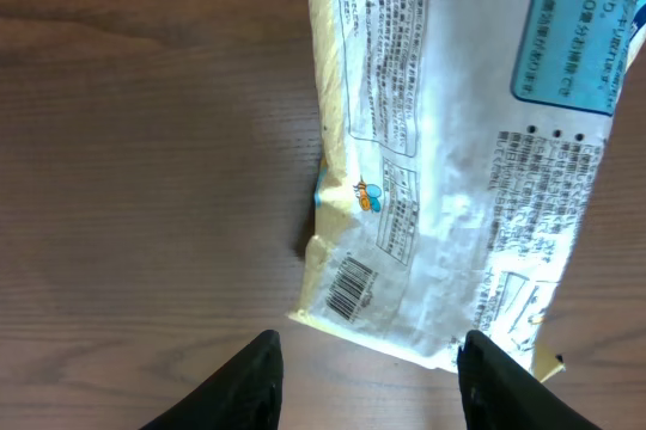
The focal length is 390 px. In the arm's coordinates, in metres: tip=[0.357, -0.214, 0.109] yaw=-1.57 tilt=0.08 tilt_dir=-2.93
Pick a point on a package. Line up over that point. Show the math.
Package: pixel (469, 85)
Going straight down, the gripper lands at: (362, 198)
Offset right in the picture ≈ 0.030 m
Offset up in the picture ≈ 0.054 m
Picture right, in the arm's axes = (cos(yaw), sin(yaw)) = (cos(-1.57), sin(-1.57)) = (0.001, -1.000)
Picture up, in the arm's axes = (-sin(yaw), cos(yaw)) = (1.000, 0.001)
Move = offset right × picture right + offset up × picture up = 0.030 × (0.001, -1.000) + 0.054 × (1.000, 0.001) = (0.054, -0.030) m
Target = tip + move = (0.357, -0.214) + (0.054, -0.030) = (0.411, -0.244) m
Length of the move = √(0.054² + (-0.030)²) = 0.062 m
Already lined up (within 0.02 m)? 0.062 ≥ 0.02, so no
